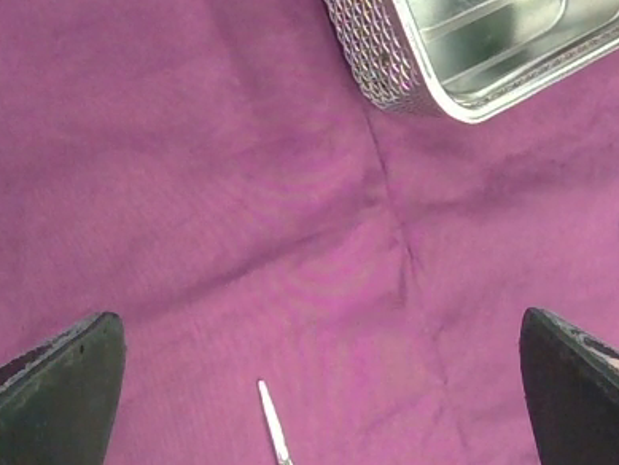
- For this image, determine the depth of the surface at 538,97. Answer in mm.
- About 406 mm
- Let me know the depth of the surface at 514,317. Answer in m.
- About 0.408 m
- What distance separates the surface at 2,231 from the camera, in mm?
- About 284 mm
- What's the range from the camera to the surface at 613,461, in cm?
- About 9.8 cm
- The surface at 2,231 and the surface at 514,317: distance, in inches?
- About 11.1 in
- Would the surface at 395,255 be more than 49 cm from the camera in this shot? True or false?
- False
